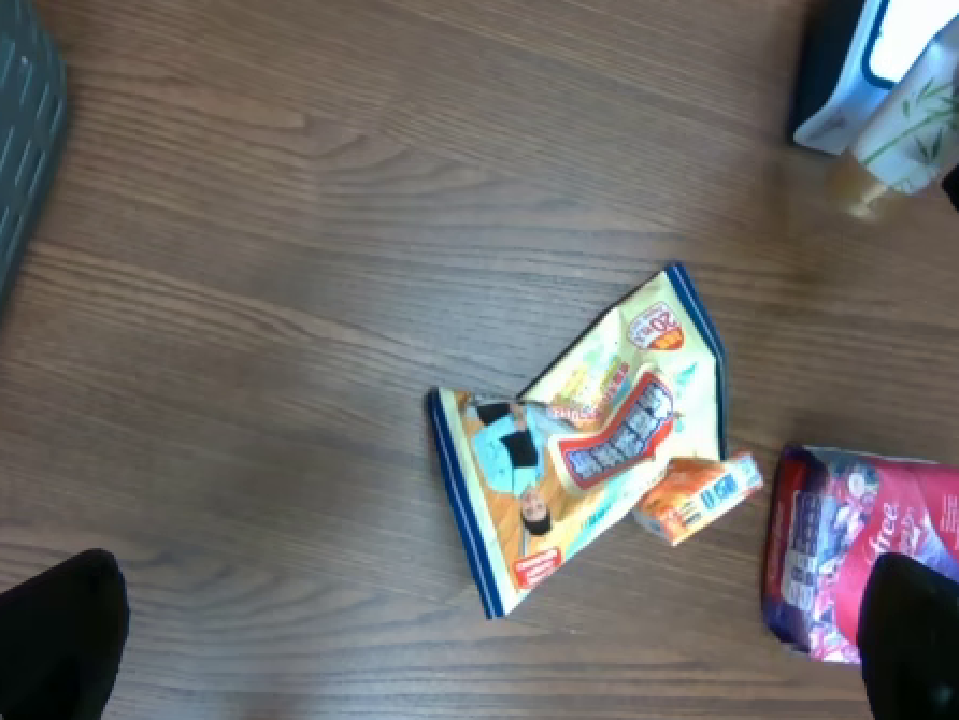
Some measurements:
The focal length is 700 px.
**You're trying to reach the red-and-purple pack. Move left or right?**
right

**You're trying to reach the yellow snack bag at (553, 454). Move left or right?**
right

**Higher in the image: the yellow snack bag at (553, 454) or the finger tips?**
the yellow snack bag at (553, 454)

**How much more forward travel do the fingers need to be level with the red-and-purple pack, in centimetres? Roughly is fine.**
28 centimeters

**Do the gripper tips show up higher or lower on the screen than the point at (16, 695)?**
higher

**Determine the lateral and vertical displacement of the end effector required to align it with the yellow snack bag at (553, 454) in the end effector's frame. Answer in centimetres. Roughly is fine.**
4 centimeters right, then 17 centimeters down

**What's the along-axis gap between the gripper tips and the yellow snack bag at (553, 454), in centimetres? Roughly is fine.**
28 centimeters

